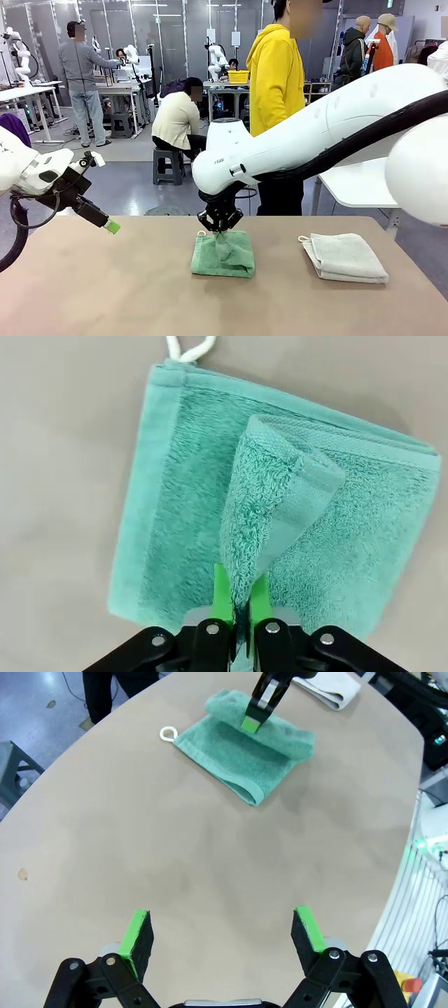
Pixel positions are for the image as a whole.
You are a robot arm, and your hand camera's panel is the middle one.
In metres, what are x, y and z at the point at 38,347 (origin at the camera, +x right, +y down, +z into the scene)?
(-0.116, -0.095, 0.177)

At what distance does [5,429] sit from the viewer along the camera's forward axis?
0.198m

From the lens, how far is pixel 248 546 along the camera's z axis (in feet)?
0.425

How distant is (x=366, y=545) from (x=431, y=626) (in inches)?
5.15

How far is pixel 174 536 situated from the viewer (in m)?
0.204

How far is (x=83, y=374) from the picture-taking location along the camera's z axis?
0.183 metres

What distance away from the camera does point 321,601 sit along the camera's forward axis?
0.191 meters

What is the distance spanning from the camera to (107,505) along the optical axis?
0.212 metres

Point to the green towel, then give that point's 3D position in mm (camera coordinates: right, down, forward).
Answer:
[176,492], at (-27, -6, 196)

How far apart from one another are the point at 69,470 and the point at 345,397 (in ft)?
0.569

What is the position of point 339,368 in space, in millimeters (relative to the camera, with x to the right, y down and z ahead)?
(63, -74, 172)

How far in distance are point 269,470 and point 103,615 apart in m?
0.191

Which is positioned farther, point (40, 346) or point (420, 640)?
point (420, 640)

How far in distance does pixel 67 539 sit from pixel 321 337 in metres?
0.207

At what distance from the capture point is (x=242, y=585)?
0.419 feet

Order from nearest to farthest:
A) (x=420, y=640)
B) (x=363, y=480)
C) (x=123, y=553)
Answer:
(x=363, y=480) → (x=123, y=553) → (x=420, y=640)

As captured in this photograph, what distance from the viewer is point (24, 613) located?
0.259 meters

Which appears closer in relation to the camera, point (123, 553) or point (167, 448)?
point (167, 448)
